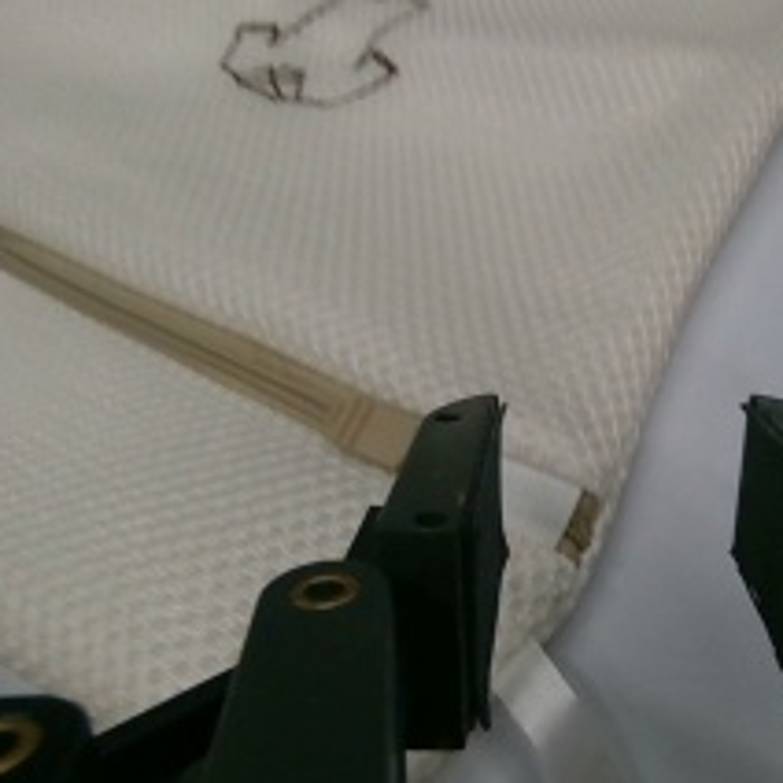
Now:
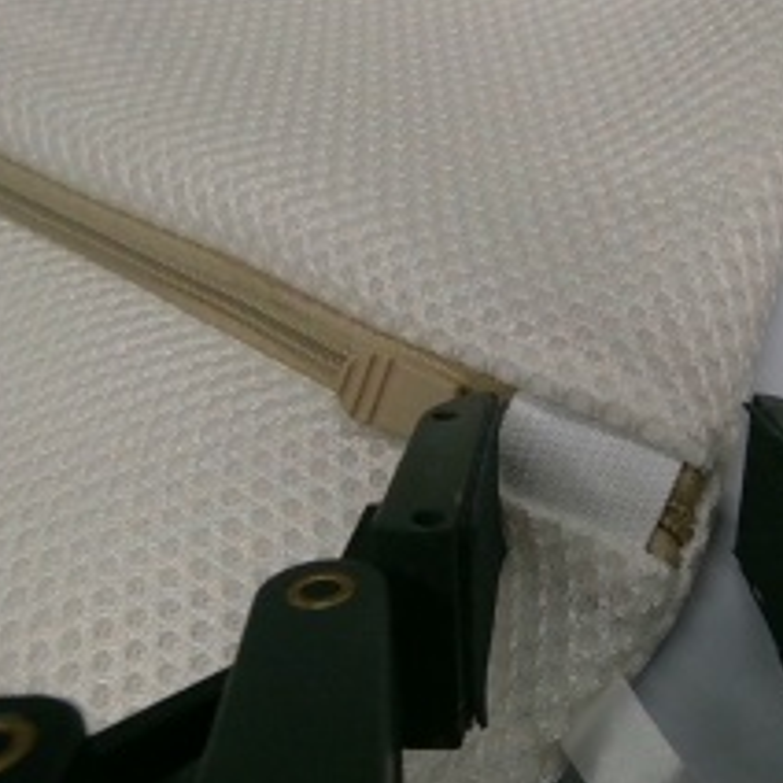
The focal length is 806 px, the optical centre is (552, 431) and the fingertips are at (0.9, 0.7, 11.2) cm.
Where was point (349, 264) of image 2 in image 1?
[344, 345]
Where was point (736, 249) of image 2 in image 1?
[627, 344]
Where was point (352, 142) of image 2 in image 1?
[349, 258]
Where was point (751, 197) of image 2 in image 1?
[640, 307]
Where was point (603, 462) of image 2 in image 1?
[523, 487]
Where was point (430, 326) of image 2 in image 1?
[401, 390]
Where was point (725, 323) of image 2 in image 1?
[617, 395]
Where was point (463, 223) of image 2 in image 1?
[429, 319]
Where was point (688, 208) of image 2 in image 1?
[594, 314]
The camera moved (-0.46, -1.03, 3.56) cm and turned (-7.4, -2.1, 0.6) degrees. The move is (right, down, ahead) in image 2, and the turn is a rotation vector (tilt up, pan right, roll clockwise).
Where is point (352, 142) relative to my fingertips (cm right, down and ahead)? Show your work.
Match in image 1: (349, 258)
Lens distortion: small
Without the rotation = (349, 258) rotated by (7.4, 2.1, -0.6) degrees = (371, 149)
Shift in x = 371 - 352 = 19 px
Pixels from centre = 371 - 552 = -181 px
Depth = (focal length * move right - pixels from centre * move ahead) / shift = (806 * (-0.46) - (-181) * 3.56) / 19 = (-370.76 - (-644.36)) / 19 = 273.6 / 19 = 14.4 cm
Right of the camera = (x - centre x) * depth / focal length = (352 - 552) * 14.4 / 806 = -3.6 cm
Down from the camera = (y - centre y) * depth / focal length = (142 - 431) * 14.4 / 806 = -5.2 cm
Offset = (right, down, depth) - fingertips = (-3.6, -5.2, 14.4) - (0.9, 0.7, 11.2) = (-4.5, -5.9, 3.2) cm
If I closed now, would that point be between the fingertips? no
